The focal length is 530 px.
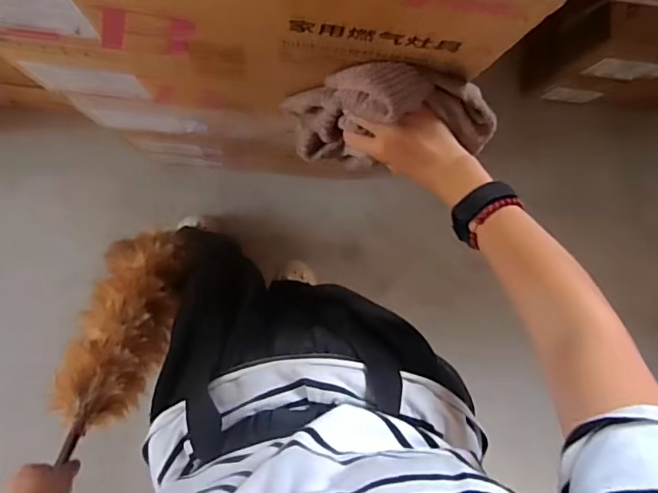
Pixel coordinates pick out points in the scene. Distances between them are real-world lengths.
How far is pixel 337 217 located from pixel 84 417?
856mm

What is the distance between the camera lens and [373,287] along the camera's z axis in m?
1.419

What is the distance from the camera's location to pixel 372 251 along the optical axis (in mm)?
1387

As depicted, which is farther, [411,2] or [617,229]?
[617,229]

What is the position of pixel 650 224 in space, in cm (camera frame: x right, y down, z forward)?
(104.1, -7.1, 170.4)

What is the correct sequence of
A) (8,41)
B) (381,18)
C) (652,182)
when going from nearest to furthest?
(381,18) < (8,41) < (652,182)

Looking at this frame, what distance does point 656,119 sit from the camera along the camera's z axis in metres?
1.682

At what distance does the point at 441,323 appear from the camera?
1340mm

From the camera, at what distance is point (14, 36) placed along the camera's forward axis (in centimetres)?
51.0

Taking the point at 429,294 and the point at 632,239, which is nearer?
the point at 429,294

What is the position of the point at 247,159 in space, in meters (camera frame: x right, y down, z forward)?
(-0.209, -0.224, 1.351)

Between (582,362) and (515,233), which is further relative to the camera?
(515,233)

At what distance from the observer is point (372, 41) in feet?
1.449

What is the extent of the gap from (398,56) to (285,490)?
36.2 centimetres

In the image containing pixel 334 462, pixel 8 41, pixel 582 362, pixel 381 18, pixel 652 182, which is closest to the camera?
pixel 334 462

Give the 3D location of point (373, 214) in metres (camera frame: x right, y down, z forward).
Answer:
(0.114, -0.082, 1.356)

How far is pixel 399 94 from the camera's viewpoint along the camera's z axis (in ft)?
1.515

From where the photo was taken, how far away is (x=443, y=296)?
1.315m

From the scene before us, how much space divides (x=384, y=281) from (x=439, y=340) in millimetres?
205

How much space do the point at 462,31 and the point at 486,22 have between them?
24 millimetres

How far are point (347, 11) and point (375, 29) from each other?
0.033 meters

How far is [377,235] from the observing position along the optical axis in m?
1.370

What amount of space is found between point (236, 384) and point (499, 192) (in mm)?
285
